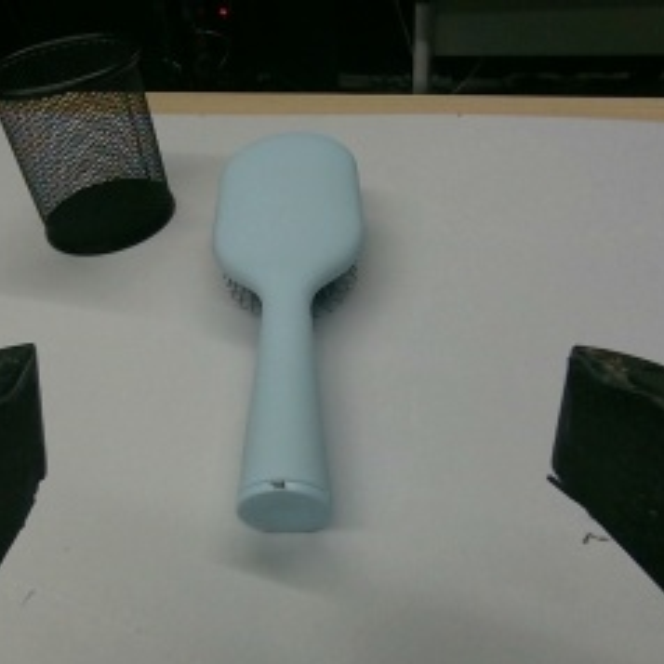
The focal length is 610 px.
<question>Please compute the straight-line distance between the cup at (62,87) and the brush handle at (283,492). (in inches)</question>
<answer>8.7 in</answer>
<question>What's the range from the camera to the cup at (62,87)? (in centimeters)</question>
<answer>29.0 cm</answer>
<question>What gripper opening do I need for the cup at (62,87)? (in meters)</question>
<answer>0.073 m</answer>
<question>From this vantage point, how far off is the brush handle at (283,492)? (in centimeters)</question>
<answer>18.2 cm</answer>
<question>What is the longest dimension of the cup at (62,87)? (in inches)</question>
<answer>5.0 in</answer>
